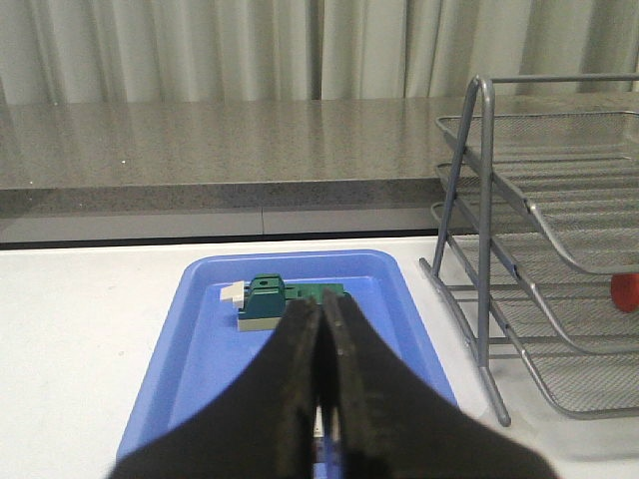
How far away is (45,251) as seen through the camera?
704 mm

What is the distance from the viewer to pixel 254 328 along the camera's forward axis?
52.7 centimetres

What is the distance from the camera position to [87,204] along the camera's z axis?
2.273 feet

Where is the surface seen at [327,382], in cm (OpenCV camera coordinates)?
(0.2, 3.6, 10.7)

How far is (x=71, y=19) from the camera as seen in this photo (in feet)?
3.707

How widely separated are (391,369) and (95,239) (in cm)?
72.4

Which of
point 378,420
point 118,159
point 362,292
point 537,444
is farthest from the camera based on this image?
point 118,159

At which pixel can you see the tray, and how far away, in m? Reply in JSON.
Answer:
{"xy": [200, 350], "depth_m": 0.500}

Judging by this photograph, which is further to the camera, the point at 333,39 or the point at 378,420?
the point at 333,39

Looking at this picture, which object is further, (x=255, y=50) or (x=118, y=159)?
(x=255, y=50)

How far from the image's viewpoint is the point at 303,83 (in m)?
1.194

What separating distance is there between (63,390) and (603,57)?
134.5 centimetres

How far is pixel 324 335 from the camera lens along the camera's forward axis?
0.357ft

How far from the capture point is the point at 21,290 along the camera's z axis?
613 millimetres

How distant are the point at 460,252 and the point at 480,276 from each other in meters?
0.094

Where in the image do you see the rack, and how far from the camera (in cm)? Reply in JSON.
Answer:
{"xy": [559, 200], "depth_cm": 46.4}

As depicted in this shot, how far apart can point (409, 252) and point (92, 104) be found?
0.914m

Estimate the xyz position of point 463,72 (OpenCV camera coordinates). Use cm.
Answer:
(36.4, -36.8, 124.9)

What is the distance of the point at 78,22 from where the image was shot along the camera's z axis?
1.140 metres
